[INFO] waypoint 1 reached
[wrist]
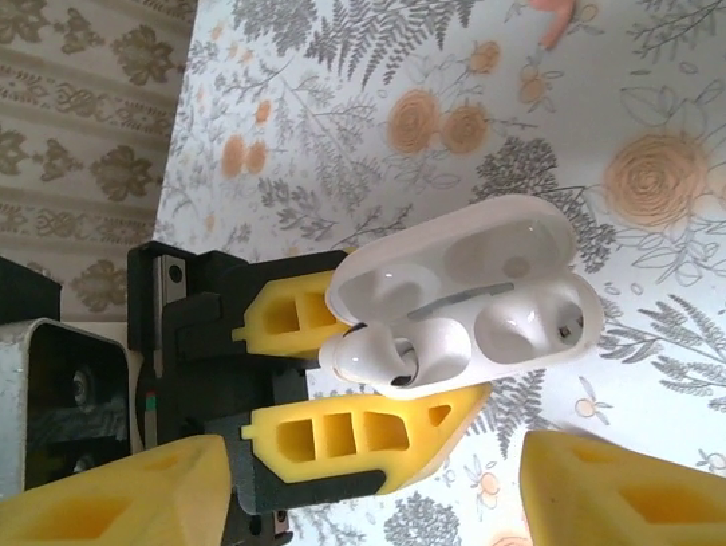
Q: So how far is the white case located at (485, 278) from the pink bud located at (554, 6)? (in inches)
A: 7.8 in.
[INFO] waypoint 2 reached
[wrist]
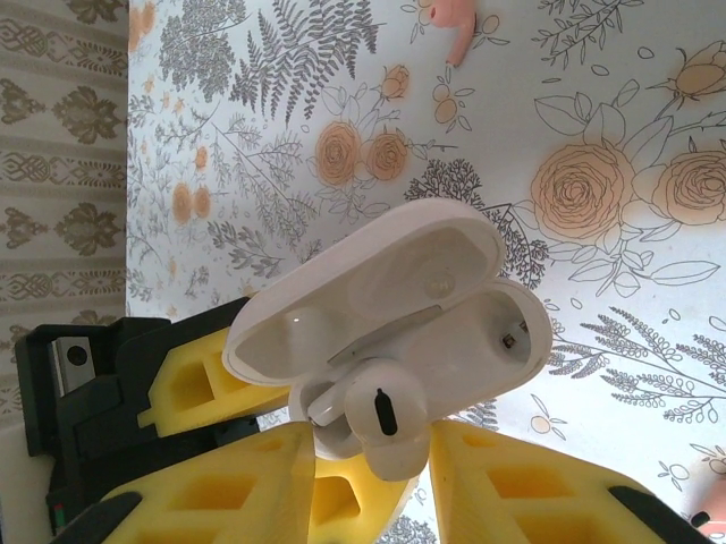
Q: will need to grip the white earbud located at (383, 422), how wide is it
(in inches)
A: 0.6 in.
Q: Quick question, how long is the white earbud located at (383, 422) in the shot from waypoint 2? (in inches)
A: 1.0 in.
